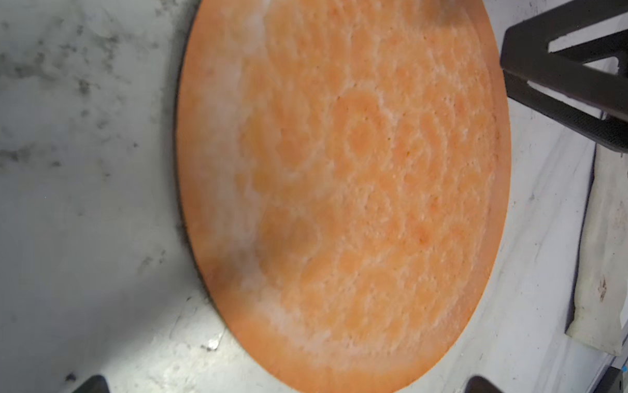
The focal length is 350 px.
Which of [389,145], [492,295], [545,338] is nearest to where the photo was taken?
[389,145]

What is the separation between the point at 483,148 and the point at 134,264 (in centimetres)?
19.4

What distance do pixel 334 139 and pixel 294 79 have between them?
0.091 feet

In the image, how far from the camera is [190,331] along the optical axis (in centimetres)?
11.9

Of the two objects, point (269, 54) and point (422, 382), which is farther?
point (422, 382)

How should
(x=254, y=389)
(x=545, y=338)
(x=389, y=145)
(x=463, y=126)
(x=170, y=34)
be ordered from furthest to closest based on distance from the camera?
(x=545, y=338) > (x=463, y=126) > (x=389, y=145) > (x=254, y=389) > (x=170, y=34)

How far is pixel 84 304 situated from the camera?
99mm

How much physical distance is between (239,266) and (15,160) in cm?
7.2

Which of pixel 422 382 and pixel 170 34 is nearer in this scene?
pixel 170 34

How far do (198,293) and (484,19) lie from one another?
20.8cm

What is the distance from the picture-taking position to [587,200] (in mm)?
343

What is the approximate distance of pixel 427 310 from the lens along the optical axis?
0.624ft

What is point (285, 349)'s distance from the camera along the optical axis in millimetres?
140

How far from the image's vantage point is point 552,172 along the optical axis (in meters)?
0.290

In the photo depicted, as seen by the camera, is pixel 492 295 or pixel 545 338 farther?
pixel 545 338

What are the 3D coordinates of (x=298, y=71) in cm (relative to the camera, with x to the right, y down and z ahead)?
(-0.6, -4.4, 13.3)

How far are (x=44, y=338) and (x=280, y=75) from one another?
108 millimetres

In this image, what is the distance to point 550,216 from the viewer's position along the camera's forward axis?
293mm

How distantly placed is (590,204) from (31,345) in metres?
0.417

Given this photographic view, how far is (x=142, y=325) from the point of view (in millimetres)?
109

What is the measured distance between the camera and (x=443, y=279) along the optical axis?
196 millimetres

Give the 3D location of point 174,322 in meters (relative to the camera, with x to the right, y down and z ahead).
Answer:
(-0.048, 0.040, 0.116)

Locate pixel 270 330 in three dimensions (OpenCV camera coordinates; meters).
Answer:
(-0.017, 0.049, 0.135)
